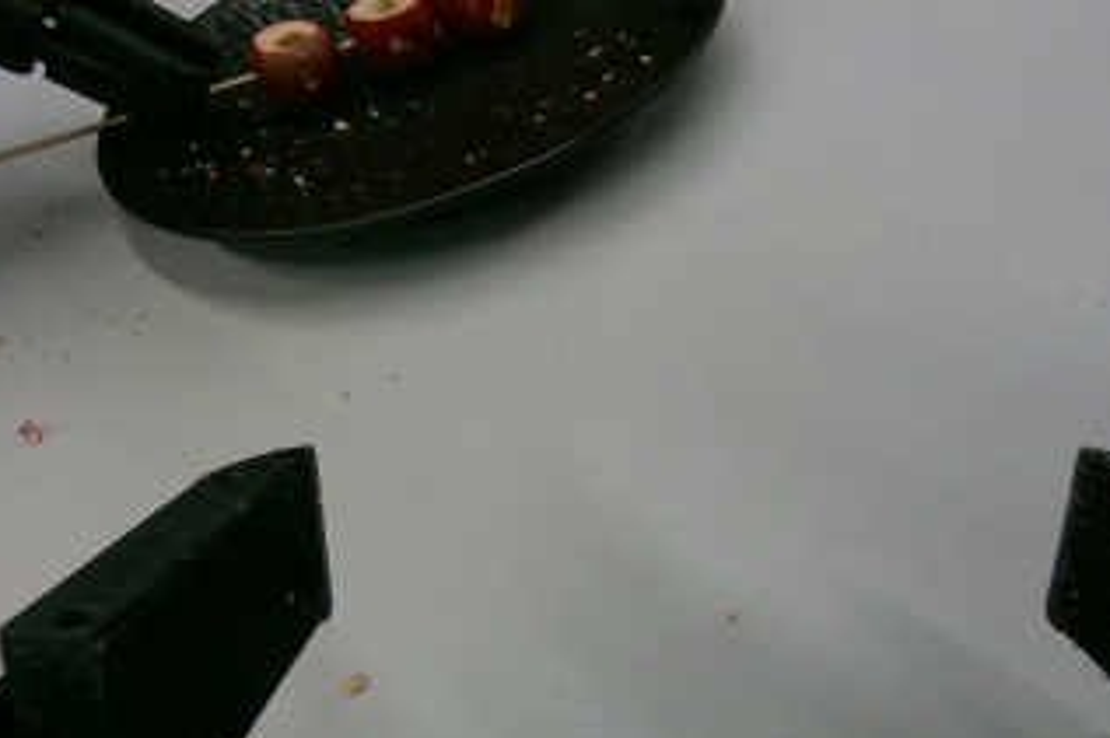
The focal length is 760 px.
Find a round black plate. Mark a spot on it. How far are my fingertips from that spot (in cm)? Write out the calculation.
Where the fingertips would meet: at (674, 477), depth ≈ 11.2 cm
Round black plate: at (264, 173), depth ≈ 22.9 cm
Ahead = object depth - fingertip depth = 22.9 - 11.2 = 11.7 cm
Right of the fingertips ≈ -11.5 cm
Down from the fingertips ≈ -8.4 cm
Straight-line distance = sqrt(ahead^2 + right^2 + down^2) = sqrt(11.7^2 + (-11.5)^2 + (-8.4)^2) = 18.4 cm
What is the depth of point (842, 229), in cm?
18.8
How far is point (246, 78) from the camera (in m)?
0.269
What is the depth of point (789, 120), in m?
0.221
